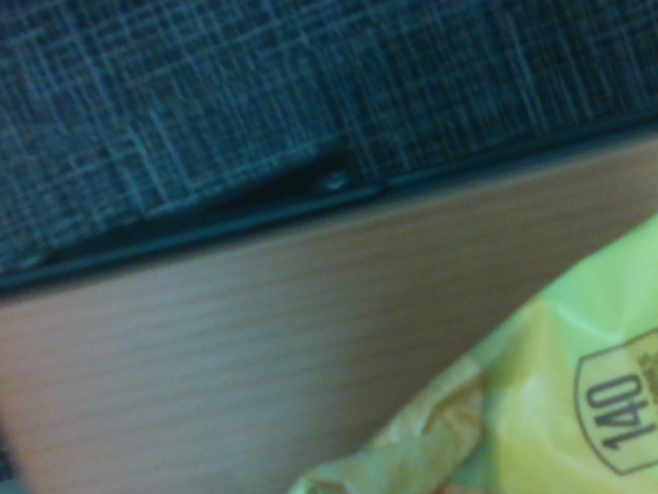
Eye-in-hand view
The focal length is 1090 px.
Looking at this photo, what's the depth of the surface at (x=13, y=160), in inches? Looks like 25.8 inches.
Looking at this photo, what's the depth of the surface at (x=109, y=406), in inches? Looks like 7.5 inches.
Looking at this photo, what's the depth of the surface at (x=286, y=297), in inches? Looks like 7.3 inches.
